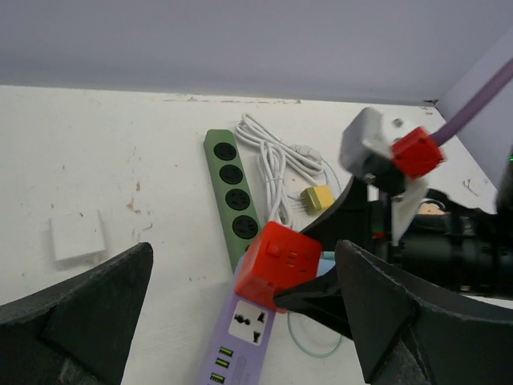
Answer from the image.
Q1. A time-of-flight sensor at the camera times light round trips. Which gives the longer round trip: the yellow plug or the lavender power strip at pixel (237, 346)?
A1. the yellow plug

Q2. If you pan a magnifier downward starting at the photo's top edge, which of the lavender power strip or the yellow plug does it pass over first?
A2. the yellow plug

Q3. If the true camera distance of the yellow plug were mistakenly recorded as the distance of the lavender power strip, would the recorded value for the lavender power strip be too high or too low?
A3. too high

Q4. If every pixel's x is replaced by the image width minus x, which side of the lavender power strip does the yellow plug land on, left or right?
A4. left

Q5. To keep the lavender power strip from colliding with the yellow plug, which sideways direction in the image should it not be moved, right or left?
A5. right

